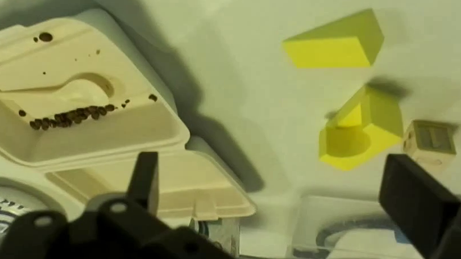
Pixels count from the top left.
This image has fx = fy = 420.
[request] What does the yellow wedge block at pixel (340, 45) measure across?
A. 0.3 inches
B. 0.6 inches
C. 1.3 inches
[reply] C
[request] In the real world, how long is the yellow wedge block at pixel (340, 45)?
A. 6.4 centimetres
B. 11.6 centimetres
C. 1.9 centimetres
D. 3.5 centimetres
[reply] A
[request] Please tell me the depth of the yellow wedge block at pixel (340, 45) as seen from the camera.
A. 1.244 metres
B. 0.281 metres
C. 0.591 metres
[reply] B
